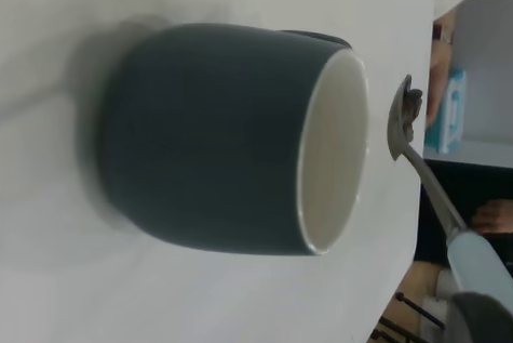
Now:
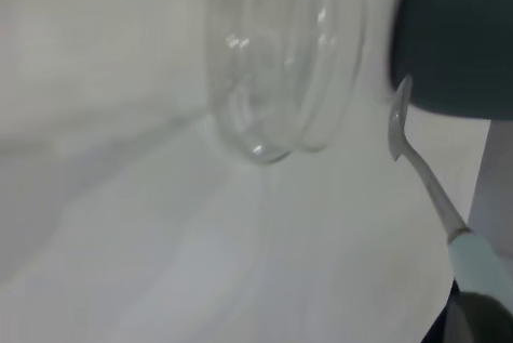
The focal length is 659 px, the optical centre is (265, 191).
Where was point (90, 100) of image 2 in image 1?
out of view
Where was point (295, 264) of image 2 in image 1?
out of view
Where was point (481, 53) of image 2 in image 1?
[196, 200]
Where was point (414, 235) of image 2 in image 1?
[298, 272]
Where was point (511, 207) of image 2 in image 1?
[503, 90]
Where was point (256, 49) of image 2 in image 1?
out of view
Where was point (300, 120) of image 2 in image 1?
out of view
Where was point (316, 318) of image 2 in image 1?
out of view
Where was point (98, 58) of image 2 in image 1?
out of view
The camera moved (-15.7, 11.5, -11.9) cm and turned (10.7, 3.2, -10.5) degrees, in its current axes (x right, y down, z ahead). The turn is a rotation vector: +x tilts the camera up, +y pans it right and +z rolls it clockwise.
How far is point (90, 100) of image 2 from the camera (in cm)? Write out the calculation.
In image 1: out of view, so can't triangulate
Depth ≈ 17.1 cm
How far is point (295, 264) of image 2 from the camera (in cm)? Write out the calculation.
In image 1: out of view, so can't triangulate
Depth ≈ 33.5 cm
